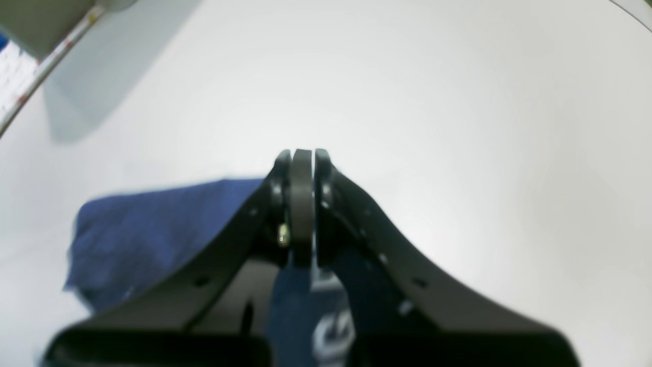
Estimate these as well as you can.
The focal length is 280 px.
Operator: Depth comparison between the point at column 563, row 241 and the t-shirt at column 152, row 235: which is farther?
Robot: The t-shirt at column 152, row 235.
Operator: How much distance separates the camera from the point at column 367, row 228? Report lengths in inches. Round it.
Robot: 3 inches.
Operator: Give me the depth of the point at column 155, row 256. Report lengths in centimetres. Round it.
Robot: 22 centimetres.
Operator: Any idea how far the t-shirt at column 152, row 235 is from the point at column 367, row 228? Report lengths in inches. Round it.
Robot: 9 inches.
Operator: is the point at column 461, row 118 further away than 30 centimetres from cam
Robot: No.
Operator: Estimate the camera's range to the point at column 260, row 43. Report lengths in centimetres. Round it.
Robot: 27 centimetres.
